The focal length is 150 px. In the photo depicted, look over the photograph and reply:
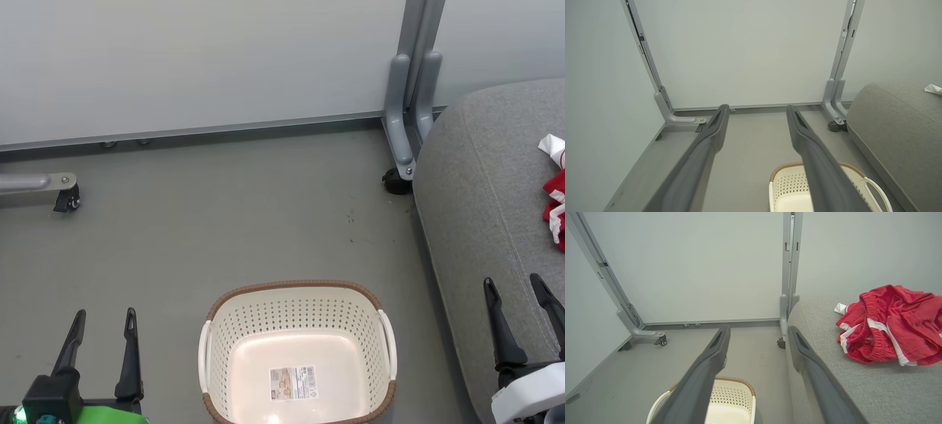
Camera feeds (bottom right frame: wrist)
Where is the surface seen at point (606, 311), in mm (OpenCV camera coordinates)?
(-767, -33, 724)

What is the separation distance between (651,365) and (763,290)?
0.743m

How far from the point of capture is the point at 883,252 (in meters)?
0.673

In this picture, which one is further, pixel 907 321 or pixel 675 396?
pixel 907 321

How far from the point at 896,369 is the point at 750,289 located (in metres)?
0.678

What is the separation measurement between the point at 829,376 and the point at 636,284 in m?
1.073

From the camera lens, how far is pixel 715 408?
54.5 cm

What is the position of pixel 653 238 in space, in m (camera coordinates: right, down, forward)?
(-0.488, -0.389, 0.690)

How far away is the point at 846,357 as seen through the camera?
0.294m

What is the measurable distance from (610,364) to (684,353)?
43.1 cm

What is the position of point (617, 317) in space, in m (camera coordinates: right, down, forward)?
(-0.760, 0.000, 0.783)

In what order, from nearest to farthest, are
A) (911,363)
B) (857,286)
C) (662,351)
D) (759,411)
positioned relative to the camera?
(911,363) → (759,411) → (857,286) → (662,351)

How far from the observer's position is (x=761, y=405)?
556 millimetres

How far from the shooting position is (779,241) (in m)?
0.681

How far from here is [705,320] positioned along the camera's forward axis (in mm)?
948

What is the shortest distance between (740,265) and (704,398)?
74.8 centimetres

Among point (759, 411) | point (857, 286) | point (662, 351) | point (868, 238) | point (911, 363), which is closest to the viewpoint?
point (911, 363)

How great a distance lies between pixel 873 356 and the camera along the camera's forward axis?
0.788 feet

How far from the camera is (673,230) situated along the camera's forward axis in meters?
0.670

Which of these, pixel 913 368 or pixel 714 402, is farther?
pixel 714 402

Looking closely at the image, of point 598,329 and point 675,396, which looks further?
point 598,329

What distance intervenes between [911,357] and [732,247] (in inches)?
28.49

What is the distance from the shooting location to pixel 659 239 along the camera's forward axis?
0.693 m
